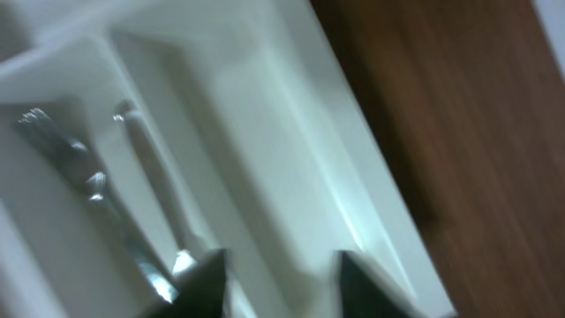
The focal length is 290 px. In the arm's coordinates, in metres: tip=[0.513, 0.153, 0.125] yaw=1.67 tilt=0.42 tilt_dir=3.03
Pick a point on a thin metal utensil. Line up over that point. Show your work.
Thin metal utensil: at (62, 148)
Where the gripper would land: (265, 201)
Gap right in the picture: about -0.151 m
Gap up in the picture: about 0.038 m
Picture right, in the arm's axes = (cos(yaw), sin(yaw)) = (cos(1.67), sin(1.67)) = (-0.099, 0.995)
Picture up, in the arm's axes = (-sin(yaw), cos(yaw)) = (-0.995, -0.099)
Move = gap right * picture right + gap up * picture up = -0.151 * (-0.099, 0.995) + 0.038 * (-0.995, -0.099) = (-0.023, -0.154) m
New position = tip + move = (0.513, 0.153) + (-0.023, -0.154) = (0.490, -0.001) m
Length of the move = sqrt((-0.023)^2 + (-0.154)^2) = 0.156 m
Lined up before the move (within 0.02 m)? 0.156 >= 0.02, so no
